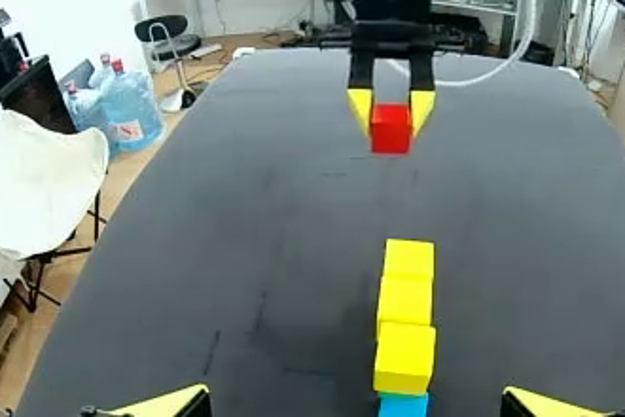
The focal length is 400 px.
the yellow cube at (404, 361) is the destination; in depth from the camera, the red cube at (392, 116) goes closer
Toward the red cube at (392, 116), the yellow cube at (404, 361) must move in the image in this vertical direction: up.
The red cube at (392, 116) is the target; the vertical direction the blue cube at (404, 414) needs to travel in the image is up.
